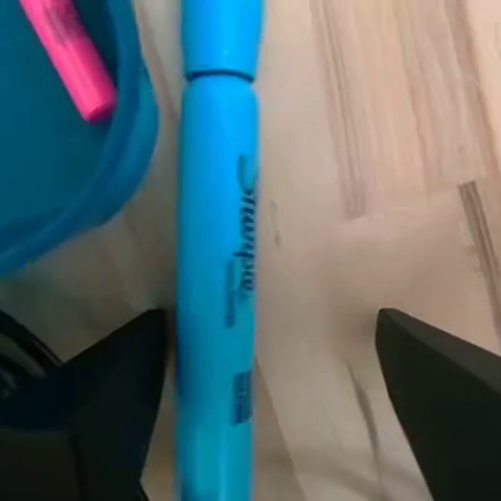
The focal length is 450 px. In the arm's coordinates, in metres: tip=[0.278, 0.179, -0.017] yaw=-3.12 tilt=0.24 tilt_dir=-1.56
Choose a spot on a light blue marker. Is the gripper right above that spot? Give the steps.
Light blue marker: at (219, 280)
Where the gripper would land: (276, 333)
Offset right in the picture ≈ -0.013 m
Offset up in the picture ≈ 0.017 m
Picture right, in the arm's axes = (cos(yaw), sin(yaw)) = (cos(-3.12), sin(-3.12)) = (-1.000, -0.022)
Picture up, in the arm's axes = (-sin(yaw), cos(yaw)) = (0.022, -1.000)
Move = offset right · picture right + offset up · picture up = -0.013 · (-1.000, -0.022) + 0.017 · (0.022, -1.000) = (0.013, -0.017) m
New position = tip + move = (0.278, 0.179) + (0.013, -0.017) = (0.291, 0.162) m
Distance to move = √(0.013² + (-0.017)²) = 0.021 m
Lined up (within 0.02 m)? 0.021 ≥ 0.02, so no
